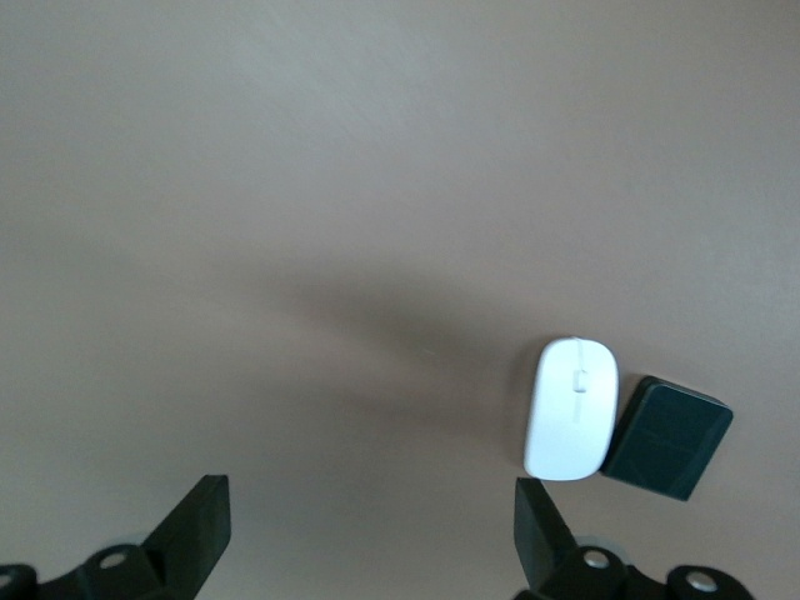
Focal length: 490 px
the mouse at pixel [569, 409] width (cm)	6.1
